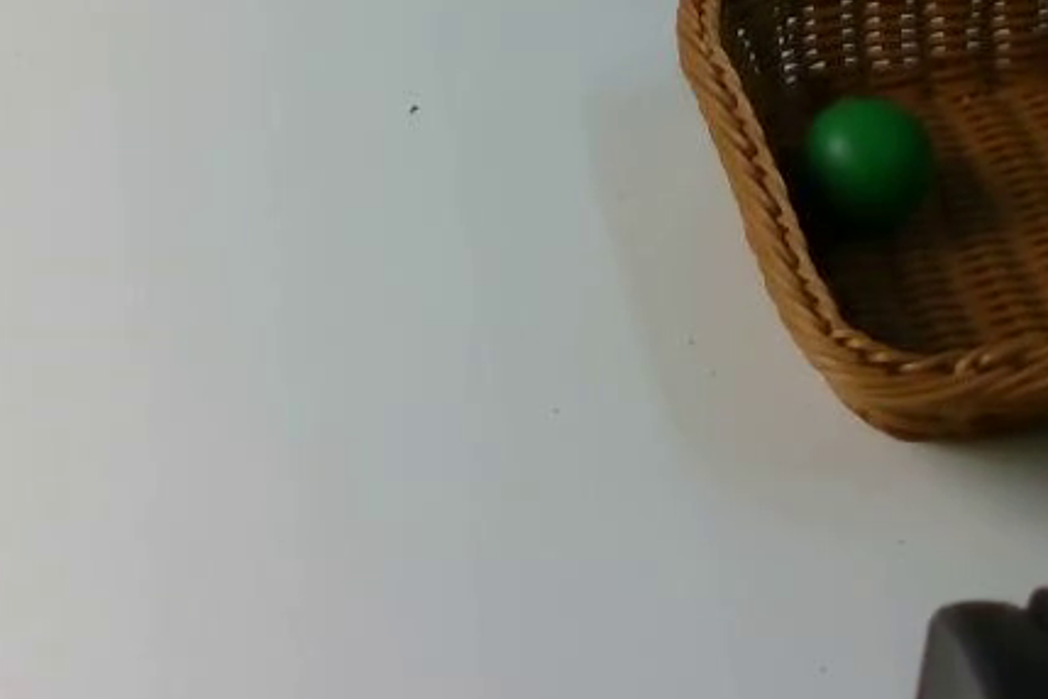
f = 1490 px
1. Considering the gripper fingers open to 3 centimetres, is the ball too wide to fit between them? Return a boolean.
true
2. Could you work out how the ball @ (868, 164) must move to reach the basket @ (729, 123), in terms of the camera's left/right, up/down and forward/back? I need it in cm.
left: 4.7 centimetres, up: 1.2 centimetres, back: 1.4 centimetres
